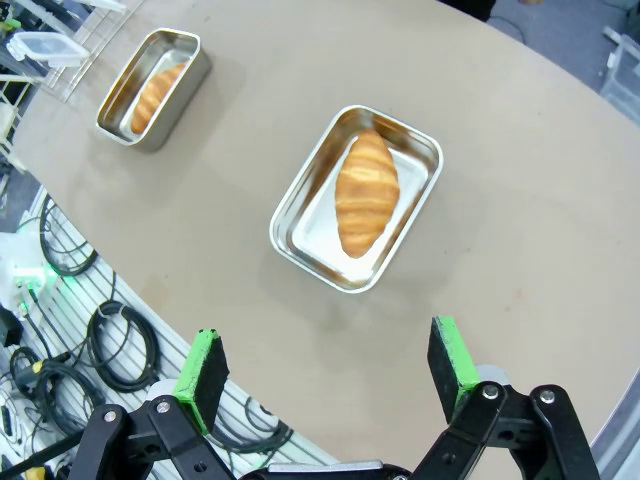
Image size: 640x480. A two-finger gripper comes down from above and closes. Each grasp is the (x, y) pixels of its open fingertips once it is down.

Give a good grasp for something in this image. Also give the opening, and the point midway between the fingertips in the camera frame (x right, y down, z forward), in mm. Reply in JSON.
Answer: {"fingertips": [[328, 184], [397, 223]], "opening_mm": 90, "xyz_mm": [47, -49, 400]}

